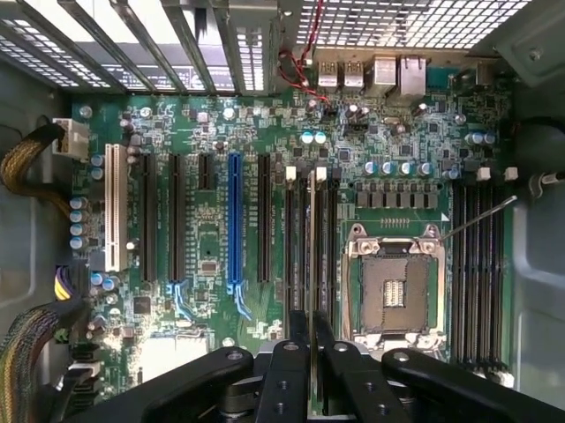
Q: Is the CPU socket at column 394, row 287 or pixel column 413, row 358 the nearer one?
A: Pixel column 413, row 358
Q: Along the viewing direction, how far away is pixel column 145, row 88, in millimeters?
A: ~237 millimeters
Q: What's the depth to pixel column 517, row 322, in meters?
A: ~0.254 meters
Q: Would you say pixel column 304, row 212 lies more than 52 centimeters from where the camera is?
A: No
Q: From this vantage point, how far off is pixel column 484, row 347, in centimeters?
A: ~25.7 centimeters
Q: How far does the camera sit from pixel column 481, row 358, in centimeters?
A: ~25.5 centimeters
